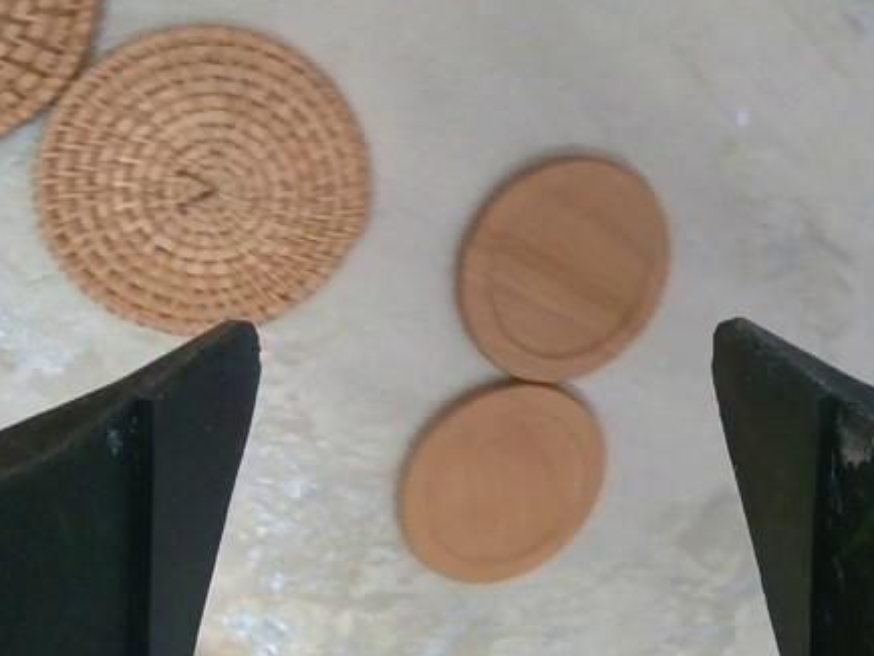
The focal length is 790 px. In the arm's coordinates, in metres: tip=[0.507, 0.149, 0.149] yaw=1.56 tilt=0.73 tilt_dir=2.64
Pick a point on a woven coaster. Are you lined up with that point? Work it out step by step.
Woven coaster: pixel (202, 174)
Where the gripper would land if lowered straight down: (338, 205)
Error right in the picture ≈ -0.042 m
Error up in the picture ≈ 0.014 m
Picture right, in the arm's axes = (cos(yaw), sin(yaw)) = (cos(1.56), sin(1.56)) = (0.011, 1.000)
Picture up, in the arm's axes = (-sin(yaw), cos(yaw)) = (-1.000, 0.011)
Move = error right * picture right + error up * picture up = -0.042 * (0.011, 1.000) + 0.014 * (-1.000, 0.011) = (-0.014, -0.042) m
Target = tip + move = (0.507, 0.149) + (-0.014, -0.042) = (0.493, 0.107) m
Length of the move = sqrt((-0.014)^2 + (-0.042)^2) = 0.044 m
Lined up (within 0.02 m)? 0.044 >= 0.02, so no
